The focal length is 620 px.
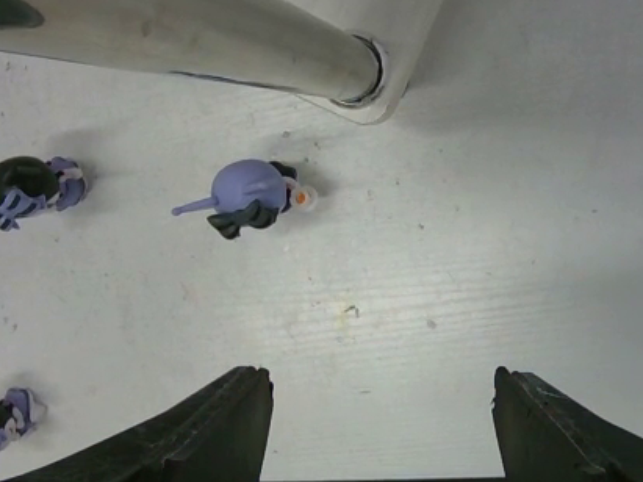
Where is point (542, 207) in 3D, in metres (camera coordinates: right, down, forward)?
(0.111, -0.017, 0.302)

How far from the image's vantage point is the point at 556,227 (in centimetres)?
30.1

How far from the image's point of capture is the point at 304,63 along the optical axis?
173mm

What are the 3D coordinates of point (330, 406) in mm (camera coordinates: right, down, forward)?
(6, 97, 358)

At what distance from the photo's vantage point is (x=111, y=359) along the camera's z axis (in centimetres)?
40.0

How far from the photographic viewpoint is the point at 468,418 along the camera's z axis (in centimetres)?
33.4

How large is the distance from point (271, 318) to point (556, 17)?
0.219 metres

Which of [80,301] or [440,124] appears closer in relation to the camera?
[440,124]

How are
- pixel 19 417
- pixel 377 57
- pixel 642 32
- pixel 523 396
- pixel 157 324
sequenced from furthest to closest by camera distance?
pixel 19 417, pixel 157 324, pixel 642 32, pixel 377 57, pixel 523 396

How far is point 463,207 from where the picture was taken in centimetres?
31.4

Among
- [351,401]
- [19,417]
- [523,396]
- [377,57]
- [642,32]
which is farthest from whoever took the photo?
[19,417]

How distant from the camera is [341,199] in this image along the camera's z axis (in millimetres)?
334

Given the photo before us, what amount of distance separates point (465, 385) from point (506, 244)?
8.2 cm

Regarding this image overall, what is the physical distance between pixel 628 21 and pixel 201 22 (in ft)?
0.773

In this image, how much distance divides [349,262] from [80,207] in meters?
0.170

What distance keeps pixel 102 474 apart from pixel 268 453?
316 millimetres

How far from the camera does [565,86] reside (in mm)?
289

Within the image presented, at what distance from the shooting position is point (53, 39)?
0.303 feet

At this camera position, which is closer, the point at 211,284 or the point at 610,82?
the point at 610,82

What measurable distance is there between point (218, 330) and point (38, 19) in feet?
0.979

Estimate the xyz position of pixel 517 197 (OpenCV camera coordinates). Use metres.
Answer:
(0.099, -0.022, 0.305)

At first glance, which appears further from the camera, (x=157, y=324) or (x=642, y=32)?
(x=157, y=324)

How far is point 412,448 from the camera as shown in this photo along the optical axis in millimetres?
347
